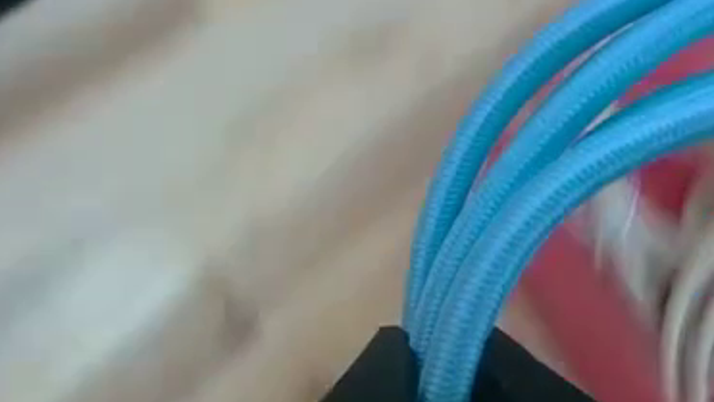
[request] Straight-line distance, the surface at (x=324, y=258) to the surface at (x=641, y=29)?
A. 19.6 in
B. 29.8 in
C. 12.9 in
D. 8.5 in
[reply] D
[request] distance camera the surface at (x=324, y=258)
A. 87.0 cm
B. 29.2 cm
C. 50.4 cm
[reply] B
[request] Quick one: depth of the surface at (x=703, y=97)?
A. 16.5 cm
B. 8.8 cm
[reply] B
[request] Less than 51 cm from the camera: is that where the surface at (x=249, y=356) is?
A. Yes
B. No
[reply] A
